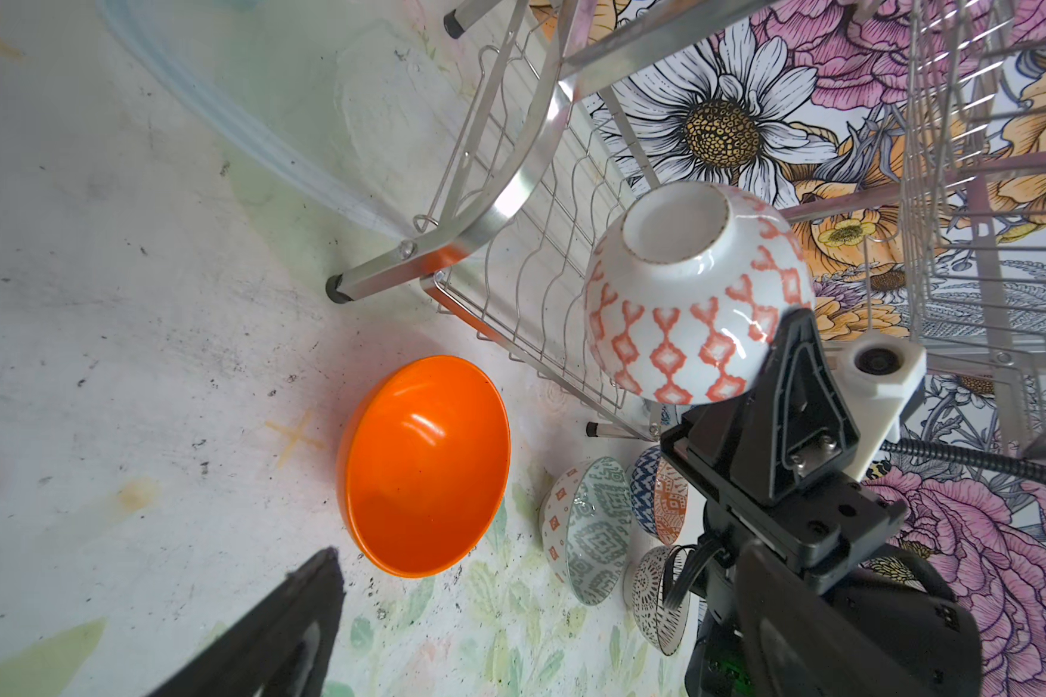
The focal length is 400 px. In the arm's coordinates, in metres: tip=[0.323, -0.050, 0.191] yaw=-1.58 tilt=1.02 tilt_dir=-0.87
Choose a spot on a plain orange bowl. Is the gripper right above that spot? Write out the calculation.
Plain orange bowl: at (426, 443)
Where the gripper would land: (257, 479)
Gap right in the picture ≈ 0.093 m
Gap up in the picture ≈ 0.011 m
Picture right, in the arm's axes = (cos(yaw), sin(yaw)) = (cos(-1.58), sin(-1.58)) = (-0.009, -1.000)
Picture up, in the arm's axes = (-sin(yaw), cos(yaw)) = (1.000, -0.009)
Move = gap right · picture right + gap up · picture up = 0.093 · (-0.009, -1.000) + 0.011 · (1.000, -0.009) = (0.010, -0.093) m
Target = tip + move = (0.323, -0.050) + (0.010, -0.093) = (0.333, -0.143) m
Length of the move = √(0.010² + (-0.093)²) = 0.094 m
Lined up (within 0.02 m)? 0.094 ≥ 0.02, so no
